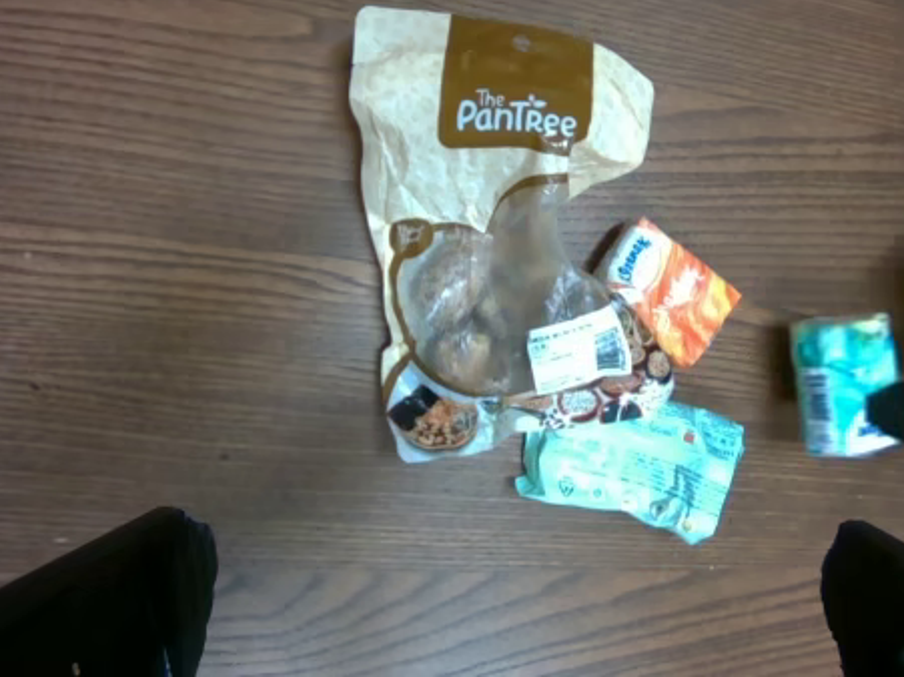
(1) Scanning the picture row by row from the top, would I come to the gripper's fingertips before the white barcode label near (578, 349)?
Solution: No.
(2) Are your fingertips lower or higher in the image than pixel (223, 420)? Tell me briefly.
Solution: In the image, the fingertips appear lower than pixel (223, 420).
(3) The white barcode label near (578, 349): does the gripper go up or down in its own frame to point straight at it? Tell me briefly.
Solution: It's down in the gripper's frame.
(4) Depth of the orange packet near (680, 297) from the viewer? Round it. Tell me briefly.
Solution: Depth: 35cm.
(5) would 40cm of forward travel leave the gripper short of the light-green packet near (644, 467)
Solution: No.
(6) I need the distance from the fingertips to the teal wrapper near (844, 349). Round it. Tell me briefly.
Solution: I estimate 31cm.
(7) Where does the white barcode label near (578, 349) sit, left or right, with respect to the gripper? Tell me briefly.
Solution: Right for the white barcode label near (578, 349).
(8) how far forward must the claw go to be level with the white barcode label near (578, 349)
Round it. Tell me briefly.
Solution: Still 20cm.
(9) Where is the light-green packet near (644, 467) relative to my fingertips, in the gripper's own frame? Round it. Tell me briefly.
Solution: Move the gripper 7cm to the right, 15cm down and 20cm forward.
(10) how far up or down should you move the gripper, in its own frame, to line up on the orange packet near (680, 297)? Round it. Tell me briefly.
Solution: The gripper should go 7cm down.
